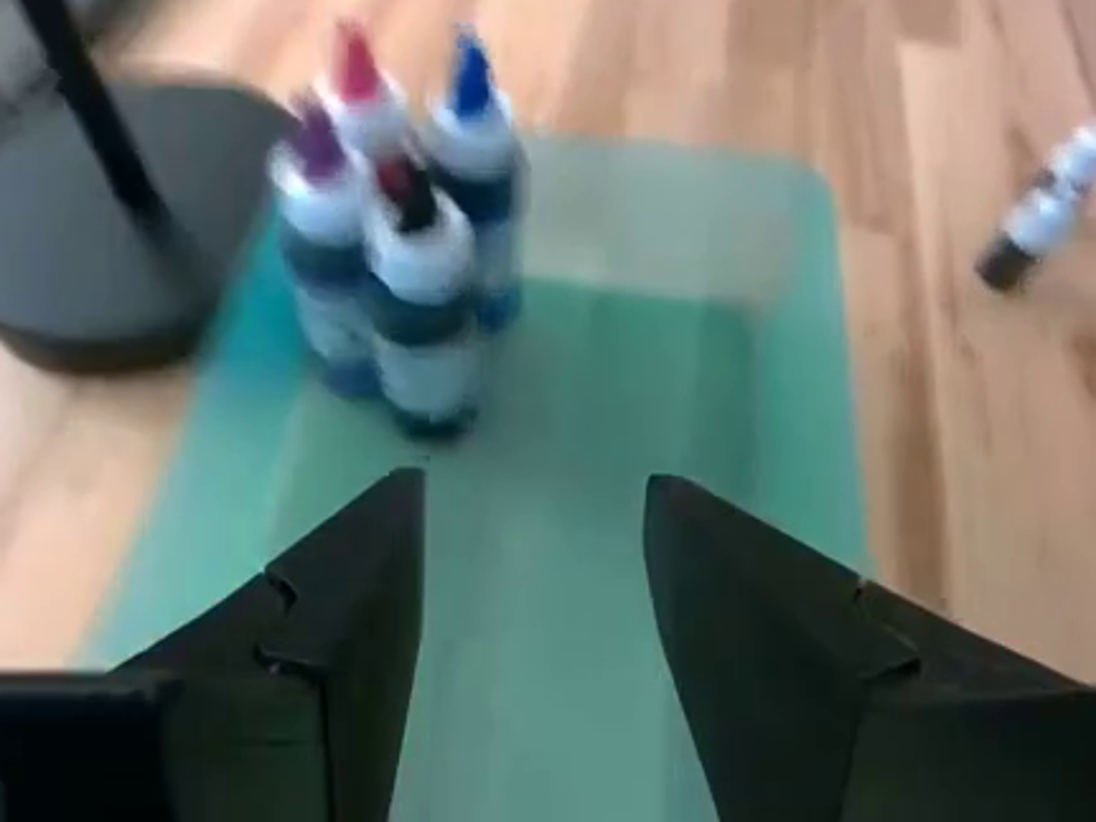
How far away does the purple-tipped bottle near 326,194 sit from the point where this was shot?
0.243m
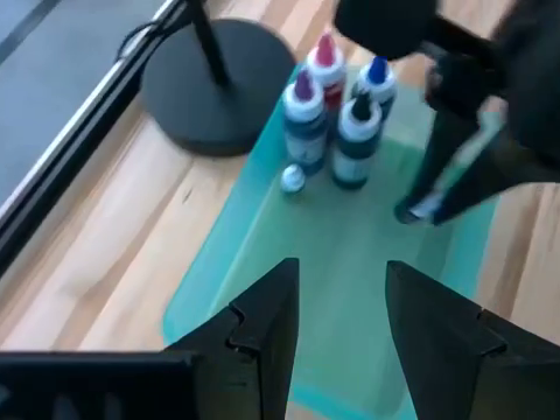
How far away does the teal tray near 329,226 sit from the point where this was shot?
0.338m
